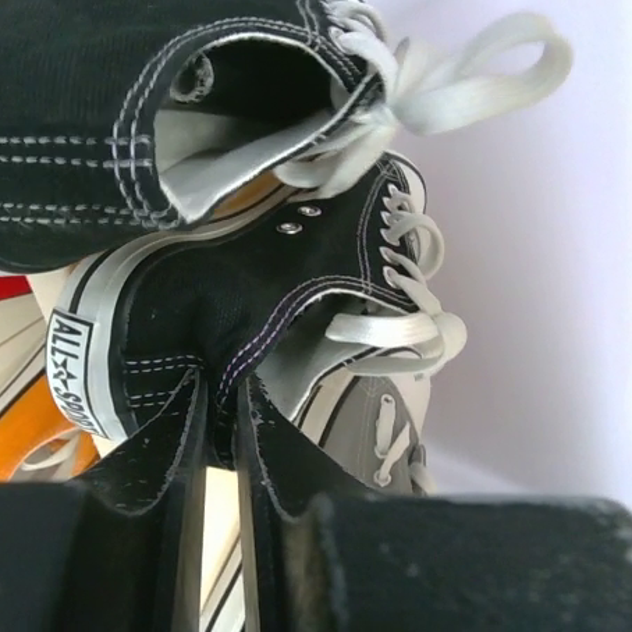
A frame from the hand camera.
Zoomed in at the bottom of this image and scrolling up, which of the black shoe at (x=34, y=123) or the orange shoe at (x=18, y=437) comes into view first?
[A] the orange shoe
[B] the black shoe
A
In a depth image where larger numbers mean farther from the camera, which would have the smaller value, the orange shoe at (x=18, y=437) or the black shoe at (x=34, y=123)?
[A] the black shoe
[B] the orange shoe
A
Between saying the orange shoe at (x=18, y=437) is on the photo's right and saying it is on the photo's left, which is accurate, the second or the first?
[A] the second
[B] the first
A
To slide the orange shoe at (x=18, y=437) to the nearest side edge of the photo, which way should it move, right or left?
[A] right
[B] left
B
